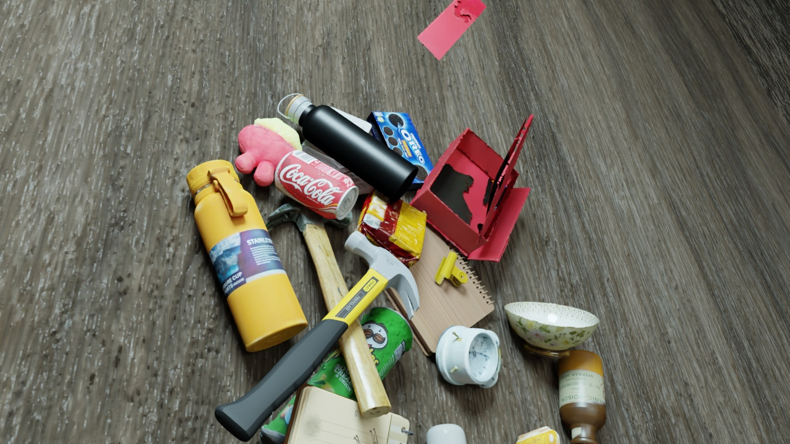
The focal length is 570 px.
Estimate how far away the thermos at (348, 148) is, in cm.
83.8
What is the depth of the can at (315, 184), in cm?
77.3
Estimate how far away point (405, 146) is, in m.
0.962
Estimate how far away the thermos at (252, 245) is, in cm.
68.3
